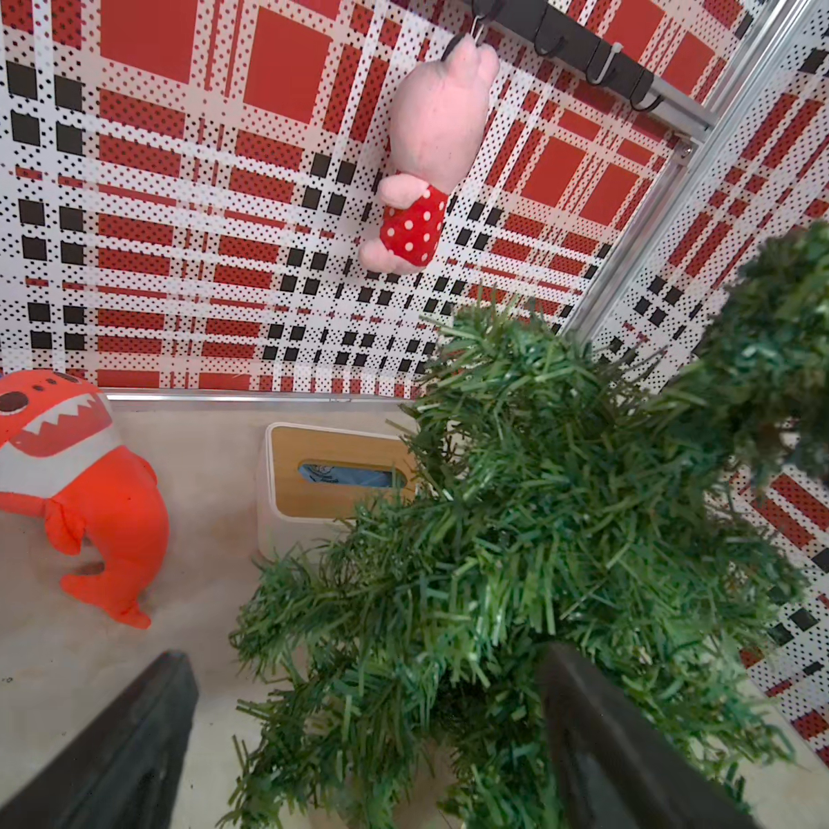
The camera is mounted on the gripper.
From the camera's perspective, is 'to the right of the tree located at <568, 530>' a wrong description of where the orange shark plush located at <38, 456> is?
Yes
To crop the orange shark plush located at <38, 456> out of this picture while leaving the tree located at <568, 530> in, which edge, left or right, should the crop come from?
Left
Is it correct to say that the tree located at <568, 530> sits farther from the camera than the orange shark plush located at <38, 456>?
No
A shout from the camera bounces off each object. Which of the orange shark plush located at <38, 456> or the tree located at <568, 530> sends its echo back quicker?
The tree
